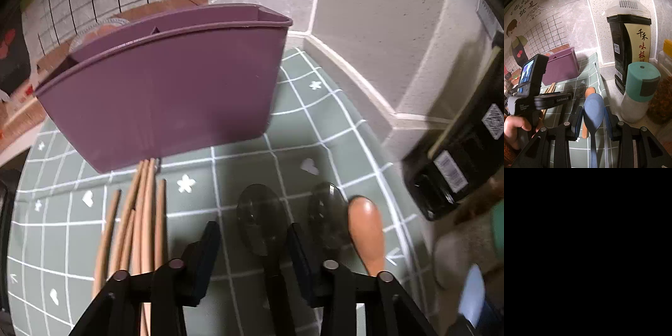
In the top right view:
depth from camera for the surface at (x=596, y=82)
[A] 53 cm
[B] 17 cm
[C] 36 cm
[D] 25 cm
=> [D]
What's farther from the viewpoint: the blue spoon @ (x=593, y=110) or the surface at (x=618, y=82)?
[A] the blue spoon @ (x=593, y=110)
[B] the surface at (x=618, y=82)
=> [B]
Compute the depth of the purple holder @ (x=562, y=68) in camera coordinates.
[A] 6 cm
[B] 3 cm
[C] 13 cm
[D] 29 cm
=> [D]
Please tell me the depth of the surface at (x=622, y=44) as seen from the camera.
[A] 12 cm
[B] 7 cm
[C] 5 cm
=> [A]
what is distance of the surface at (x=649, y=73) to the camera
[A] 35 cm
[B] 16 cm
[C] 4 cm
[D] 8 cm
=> [D]
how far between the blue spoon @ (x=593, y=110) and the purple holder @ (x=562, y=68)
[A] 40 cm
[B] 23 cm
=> [B]
